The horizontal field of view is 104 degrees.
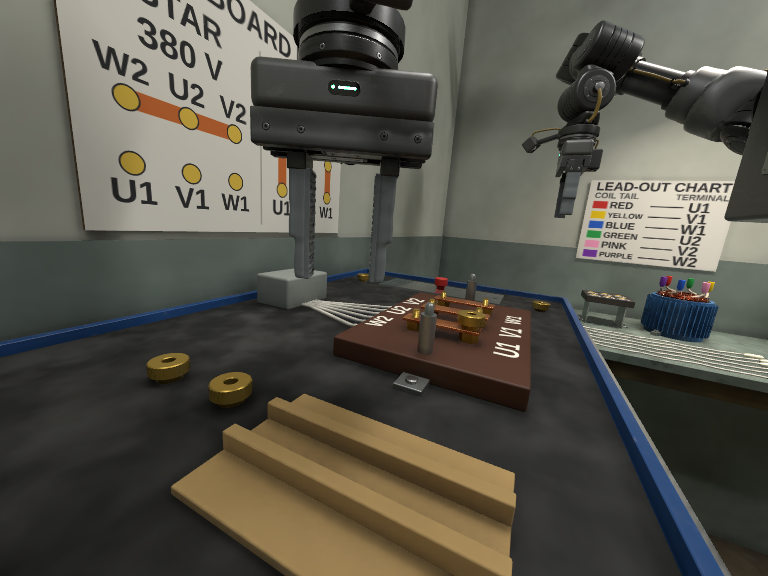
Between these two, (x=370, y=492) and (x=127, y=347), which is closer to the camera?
(x=370, y=492)

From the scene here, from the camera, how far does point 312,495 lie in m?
0.134

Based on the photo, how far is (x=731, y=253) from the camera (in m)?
1.033

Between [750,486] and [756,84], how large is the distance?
1.403m

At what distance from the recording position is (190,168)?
362 millimetres

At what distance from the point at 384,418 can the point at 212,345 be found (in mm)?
191

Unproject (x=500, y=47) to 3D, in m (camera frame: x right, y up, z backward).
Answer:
(0.474, 0.980, -1.230)

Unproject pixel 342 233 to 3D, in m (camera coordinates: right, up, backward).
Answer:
(-0.094, 0.123, -0.683)

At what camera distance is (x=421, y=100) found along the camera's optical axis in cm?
18.0

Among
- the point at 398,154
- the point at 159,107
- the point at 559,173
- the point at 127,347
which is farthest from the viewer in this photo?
the point at 559,173

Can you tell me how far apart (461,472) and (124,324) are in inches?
14.08

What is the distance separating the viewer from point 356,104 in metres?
0.180

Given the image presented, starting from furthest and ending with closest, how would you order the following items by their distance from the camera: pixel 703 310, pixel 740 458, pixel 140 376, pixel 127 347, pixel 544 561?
pixel 740 458 → pixel 703 310 → pixel 127 347 → pixel 140 376 → pixel 544 561

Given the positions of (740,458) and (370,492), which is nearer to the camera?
(370,492)

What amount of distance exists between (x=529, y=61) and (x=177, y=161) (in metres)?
1.394

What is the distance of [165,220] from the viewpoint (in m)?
0.347

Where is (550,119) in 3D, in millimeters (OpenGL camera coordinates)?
(659, 667, -1195)

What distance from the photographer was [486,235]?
1365 millimetres

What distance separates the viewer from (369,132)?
184 millimetres

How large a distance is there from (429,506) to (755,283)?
4.977 feet

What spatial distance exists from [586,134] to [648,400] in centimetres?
118.0

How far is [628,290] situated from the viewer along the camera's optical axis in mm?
1169

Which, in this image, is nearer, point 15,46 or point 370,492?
point 370,492
